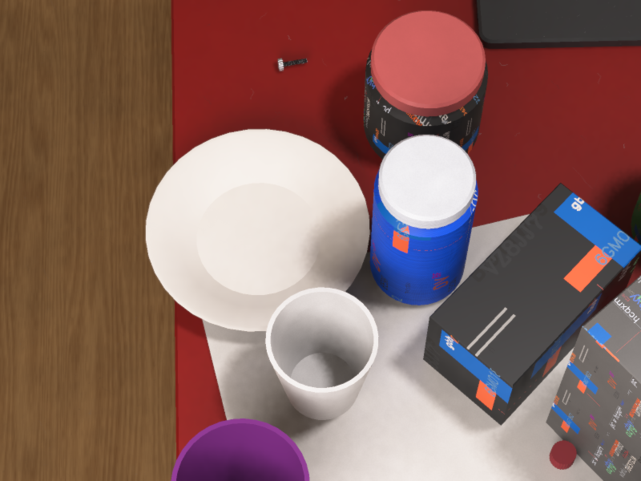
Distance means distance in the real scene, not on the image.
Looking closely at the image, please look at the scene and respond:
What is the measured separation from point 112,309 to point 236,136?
810 millimetres

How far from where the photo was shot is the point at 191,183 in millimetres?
1145

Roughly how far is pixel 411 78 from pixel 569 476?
0.936ft

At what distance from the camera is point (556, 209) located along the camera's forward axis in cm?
106.4

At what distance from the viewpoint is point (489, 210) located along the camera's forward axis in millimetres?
1152

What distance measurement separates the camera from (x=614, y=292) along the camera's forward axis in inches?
42.72

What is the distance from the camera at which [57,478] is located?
1.835 metres

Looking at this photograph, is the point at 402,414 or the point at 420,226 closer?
the point at 420,226

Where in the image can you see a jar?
(422, 219)

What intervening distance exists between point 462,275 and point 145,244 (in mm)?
896

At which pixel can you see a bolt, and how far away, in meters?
[289, 63], 1.198 meters

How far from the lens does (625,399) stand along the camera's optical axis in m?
0.945

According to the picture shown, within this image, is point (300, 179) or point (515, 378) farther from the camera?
point (300, 179)

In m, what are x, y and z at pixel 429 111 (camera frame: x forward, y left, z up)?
(1.085, -0.074, 0.087)

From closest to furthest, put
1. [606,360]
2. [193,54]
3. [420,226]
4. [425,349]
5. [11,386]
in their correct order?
1. [606,360]
2. [420,226]
3. [425,349]
4. [193,54]
5. [11,386]

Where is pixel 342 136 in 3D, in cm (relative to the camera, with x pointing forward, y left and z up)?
(117.8, -1.6, 7.6)

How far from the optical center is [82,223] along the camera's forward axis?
197.3 centimetres

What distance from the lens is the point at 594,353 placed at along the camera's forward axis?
938mm

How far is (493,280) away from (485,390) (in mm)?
73
